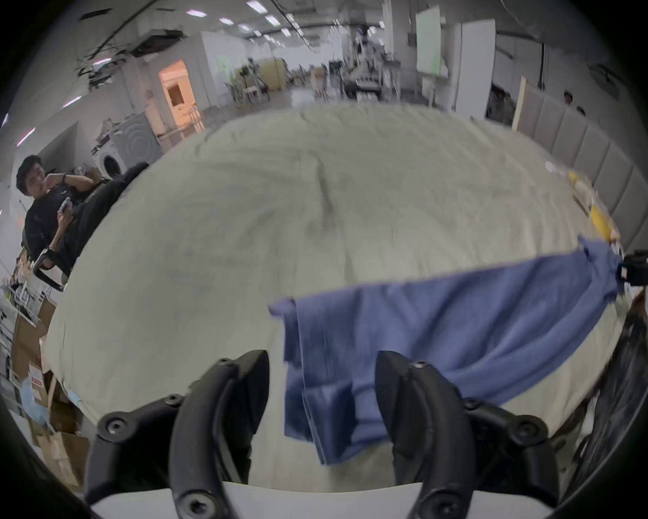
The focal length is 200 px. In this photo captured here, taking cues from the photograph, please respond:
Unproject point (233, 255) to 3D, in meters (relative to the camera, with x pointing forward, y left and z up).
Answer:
(0.223, 0.107, 0.005)

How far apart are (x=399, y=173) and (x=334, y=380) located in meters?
0.312

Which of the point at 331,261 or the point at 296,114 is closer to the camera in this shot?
the point at 331,261

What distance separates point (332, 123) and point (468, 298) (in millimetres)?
554

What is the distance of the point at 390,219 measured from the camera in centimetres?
23.6

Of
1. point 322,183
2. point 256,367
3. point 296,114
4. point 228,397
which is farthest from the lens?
point 296,114

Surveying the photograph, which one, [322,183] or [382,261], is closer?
[382,261]

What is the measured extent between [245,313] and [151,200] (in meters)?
0.439

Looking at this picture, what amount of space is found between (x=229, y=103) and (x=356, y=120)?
6.660m

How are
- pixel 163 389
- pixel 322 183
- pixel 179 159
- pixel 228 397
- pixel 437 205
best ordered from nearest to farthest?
pixel 228 397 → pixel 163 389 → pixel 437 205 → pixel 322 183 → pixel 179 159

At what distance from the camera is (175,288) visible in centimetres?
20.0

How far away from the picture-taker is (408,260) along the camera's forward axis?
7.83 inches

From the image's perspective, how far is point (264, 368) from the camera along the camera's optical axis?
0.310ft

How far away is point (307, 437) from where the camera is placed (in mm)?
117

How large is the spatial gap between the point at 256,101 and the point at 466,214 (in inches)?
231.06

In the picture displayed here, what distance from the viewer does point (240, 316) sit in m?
0.176

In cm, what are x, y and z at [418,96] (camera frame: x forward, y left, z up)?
(336.1, -220.1, 379.1)

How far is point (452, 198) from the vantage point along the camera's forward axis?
10.22 inches

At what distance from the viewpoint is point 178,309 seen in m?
0.184

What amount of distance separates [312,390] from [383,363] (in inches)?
2.91

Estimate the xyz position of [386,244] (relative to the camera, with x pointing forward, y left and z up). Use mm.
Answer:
(214, -68, 16)

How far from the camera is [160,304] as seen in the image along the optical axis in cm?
18.8

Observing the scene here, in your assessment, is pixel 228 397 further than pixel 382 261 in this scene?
No
